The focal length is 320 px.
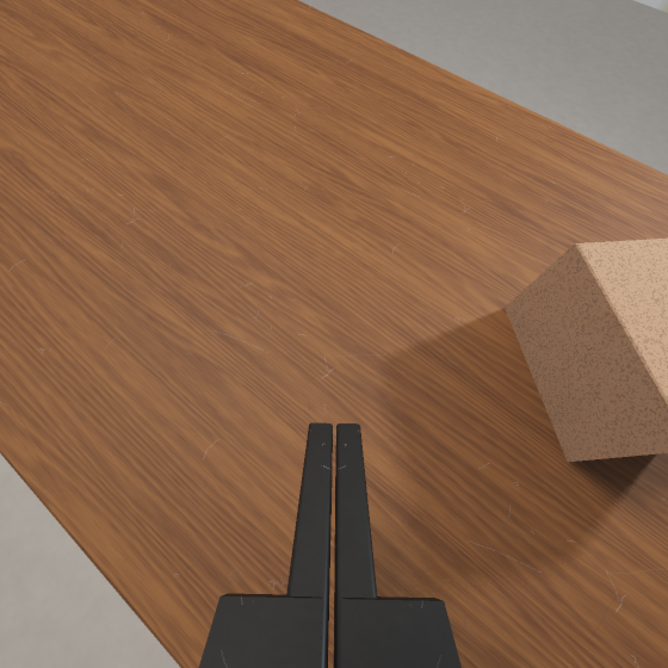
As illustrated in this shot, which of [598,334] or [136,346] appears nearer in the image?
[598,334]

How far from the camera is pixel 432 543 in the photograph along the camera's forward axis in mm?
171

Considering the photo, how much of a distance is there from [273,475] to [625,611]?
19.6 cm

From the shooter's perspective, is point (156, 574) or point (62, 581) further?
point (62, 581)

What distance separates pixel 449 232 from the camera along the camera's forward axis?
0.884 ft

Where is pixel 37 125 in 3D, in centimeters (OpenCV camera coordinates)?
(-26.9, -18.9, 28.8)

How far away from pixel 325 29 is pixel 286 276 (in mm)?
381

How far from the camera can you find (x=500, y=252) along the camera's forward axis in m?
0.264

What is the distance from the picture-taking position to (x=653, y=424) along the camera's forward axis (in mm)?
145

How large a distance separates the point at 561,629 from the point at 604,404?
114 millimetres

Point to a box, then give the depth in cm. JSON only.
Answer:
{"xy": [600, 347], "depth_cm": 16.7}

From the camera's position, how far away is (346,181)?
28.7 cm

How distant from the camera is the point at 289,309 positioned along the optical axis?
226 millimetres

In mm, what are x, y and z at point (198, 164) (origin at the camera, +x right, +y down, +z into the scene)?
(-120, -151, 282)

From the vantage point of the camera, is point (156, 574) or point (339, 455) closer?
point (339, 455)

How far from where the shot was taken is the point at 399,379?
0.688ft

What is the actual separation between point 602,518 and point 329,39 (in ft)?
1.764

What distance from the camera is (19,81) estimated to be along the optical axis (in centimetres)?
31.4
